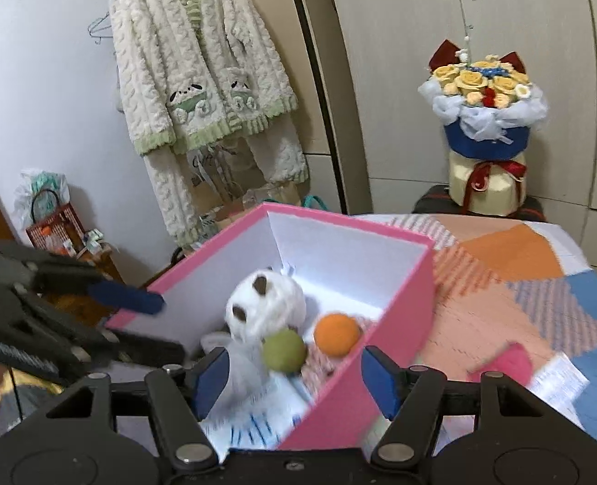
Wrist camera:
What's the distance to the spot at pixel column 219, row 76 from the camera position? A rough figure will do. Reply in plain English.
Looking through the camera, the spot at pixel column 219, row 76 is about 95 cm away.
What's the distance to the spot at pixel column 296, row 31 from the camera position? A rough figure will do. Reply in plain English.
Looking through the camera, the spot at pixel column 296, row 31 is about 100 cm away.
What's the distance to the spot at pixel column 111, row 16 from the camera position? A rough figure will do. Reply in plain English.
Looking through the camera, the spot at pixel column 111, row 16 is about 73 cm away.
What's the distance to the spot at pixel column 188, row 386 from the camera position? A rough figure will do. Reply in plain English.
Looking through the camera, the spot at pixel column 188, row 386 is about 9 cm away.
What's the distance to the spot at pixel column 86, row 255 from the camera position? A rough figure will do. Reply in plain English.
Looking through the camera, the spot at pixel column 86, row 255 is about 106 cm away.
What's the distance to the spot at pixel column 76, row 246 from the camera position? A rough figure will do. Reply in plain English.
Looking through the camera, the spot at pixel column 76, row 246 is about 107 cm away.
